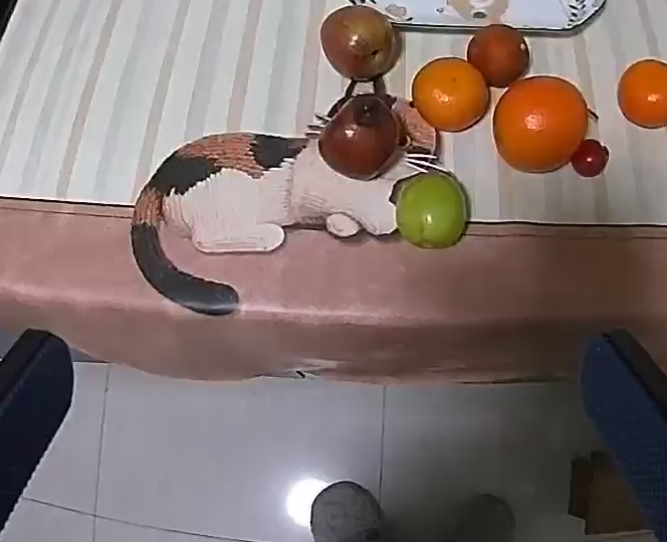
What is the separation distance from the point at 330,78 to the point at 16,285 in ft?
1.150

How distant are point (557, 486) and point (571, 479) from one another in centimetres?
3.2

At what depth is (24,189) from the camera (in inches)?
21.30

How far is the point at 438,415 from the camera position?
3.952 ft

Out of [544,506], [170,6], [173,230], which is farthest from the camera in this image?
[544,506]

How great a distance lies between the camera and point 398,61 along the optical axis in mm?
549

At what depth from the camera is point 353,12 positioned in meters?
0.498

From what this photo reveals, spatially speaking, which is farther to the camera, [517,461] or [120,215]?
[517,461]

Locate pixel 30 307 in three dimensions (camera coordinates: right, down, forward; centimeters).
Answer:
(-28.1, 4.3, 52.8)

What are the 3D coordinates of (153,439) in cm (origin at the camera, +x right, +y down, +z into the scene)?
(-37.4, 36.8, 123.7)

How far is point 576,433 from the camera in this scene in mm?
1176

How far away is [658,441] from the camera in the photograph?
9.5 cm

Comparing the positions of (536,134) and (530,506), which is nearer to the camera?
(536,134)

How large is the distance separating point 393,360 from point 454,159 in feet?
0.624

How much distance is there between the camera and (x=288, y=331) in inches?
20.15

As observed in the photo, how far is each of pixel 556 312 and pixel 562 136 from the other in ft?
0.459

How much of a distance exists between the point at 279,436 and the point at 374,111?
0.890 metres

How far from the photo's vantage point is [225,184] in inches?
20.72

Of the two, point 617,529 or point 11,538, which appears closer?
point 617,529

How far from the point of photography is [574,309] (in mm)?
471

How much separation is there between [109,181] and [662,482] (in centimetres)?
52.8

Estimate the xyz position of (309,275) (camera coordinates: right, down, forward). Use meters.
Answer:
(-0.019, 0.003, 0.498)

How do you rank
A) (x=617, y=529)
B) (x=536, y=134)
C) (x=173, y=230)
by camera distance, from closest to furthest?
(x=536, y=134), (x=173, y=230), (x=617, y=529)
